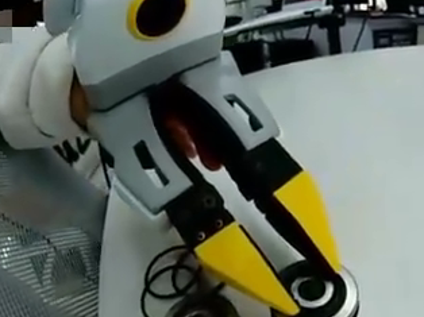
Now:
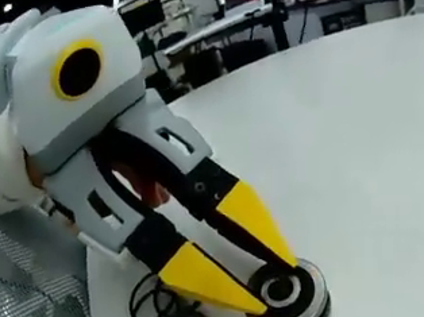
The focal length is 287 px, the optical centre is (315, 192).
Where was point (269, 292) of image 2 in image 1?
[300, 289]
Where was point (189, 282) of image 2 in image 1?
[226, 264]
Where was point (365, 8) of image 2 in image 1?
[417, 29]
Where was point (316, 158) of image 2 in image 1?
[363, 165]
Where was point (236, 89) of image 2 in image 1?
[286, 83]
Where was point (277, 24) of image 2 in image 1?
[333, 28]
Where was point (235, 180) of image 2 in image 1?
[299, 169]
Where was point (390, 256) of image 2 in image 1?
out of view
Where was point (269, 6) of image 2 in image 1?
[329, 8]
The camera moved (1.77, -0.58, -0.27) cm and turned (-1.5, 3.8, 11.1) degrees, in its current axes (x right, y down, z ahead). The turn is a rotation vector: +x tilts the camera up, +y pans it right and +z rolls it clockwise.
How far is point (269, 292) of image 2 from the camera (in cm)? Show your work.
Same point in image 1: (300, 289)
Lens distortion: too large to triangulate
Estimated depth ≈ 13.1 cm
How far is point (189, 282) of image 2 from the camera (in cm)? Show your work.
Same point in image 1: (226, 264)
Lens distortion: too large to triangulate
Estimated depth ≈ 10.9 cm
